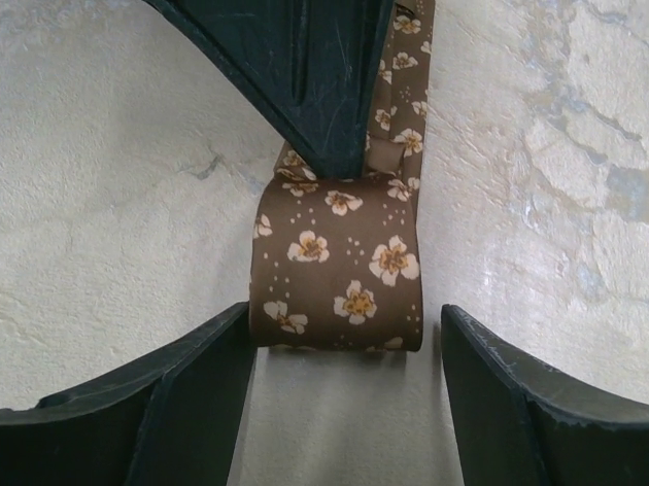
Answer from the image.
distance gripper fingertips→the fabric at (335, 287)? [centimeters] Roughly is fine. 4 cm
